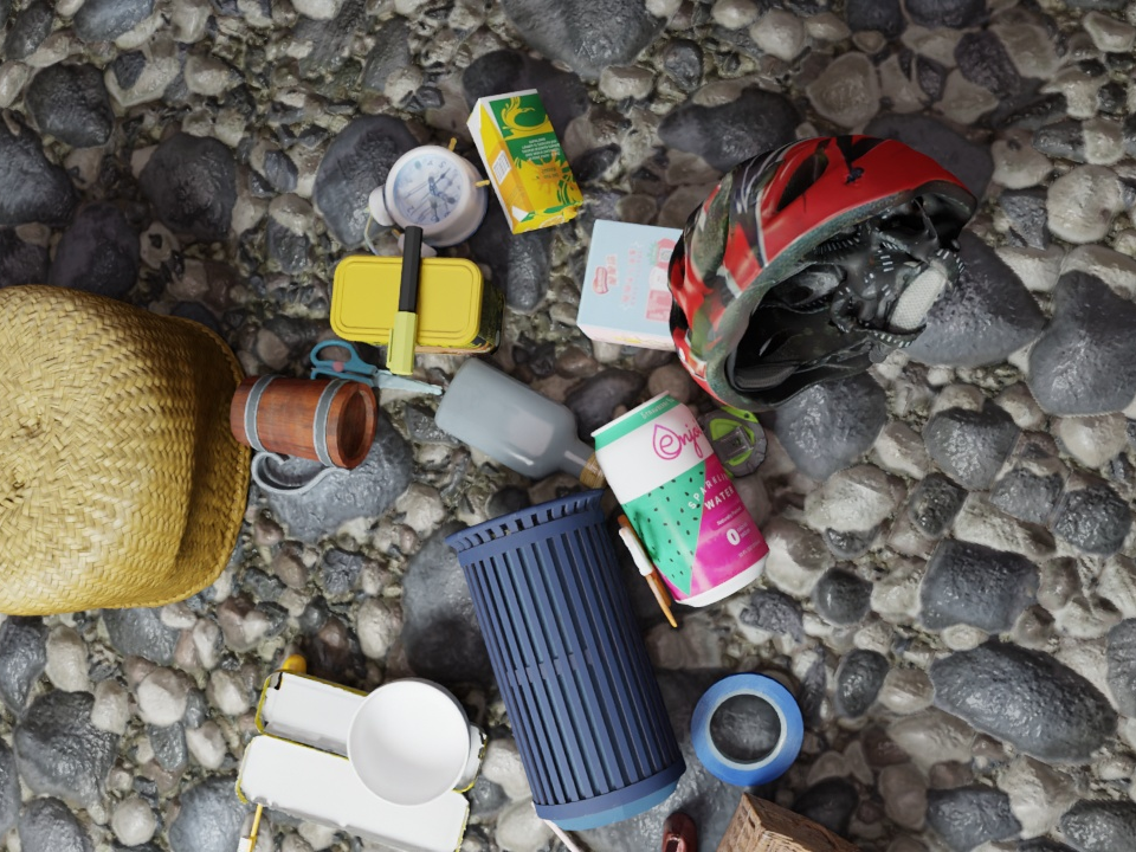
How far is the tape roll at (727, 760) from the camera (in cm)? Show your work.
Opposite edges: (746, 672), (746, 788)
Actual size across the view ~ 9.7 cm
Apparent size = 788 - 672 = 116 px
Focal length ~ 1090 px
Depth = focal length * actual size / apparent size = 1090 * 9.7 / 116 = 91.1 cm
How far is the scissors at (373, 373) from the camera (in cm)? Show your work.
Opposite edges: (311, 366), (442, 387)
Actual size across the view ~ 12.4 cm
Apparent size = sqrt((442 - 311)**2 + (387 - 366)**2) = 133 px
Depth = focal length * actual size / apparent size = 1090 * 12.4 / 133 = 101.6 cm
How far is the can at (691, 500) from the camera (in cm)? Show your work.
Opposite edges: (629, 412), (732, 594)
Actual size across the view ~ 17.2 cm
Apparent size = sqrt((732 - 629)**2 + (594 - 412)**2) = 209 px
Depth = focal length * actual size / apparent size = 1090 * 17.2 / 209 = 89.7 cm
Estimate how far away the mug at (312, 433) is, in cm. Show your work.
Opposite edges: (230, 429), (376, 429)
Actual size across the view ~ 13.4 cm
Apparent size = 376 - 230 = 146 px
Depth = focal length * actual size / apparent size = 1090 * 13.4 / 146 = 100.0 cm
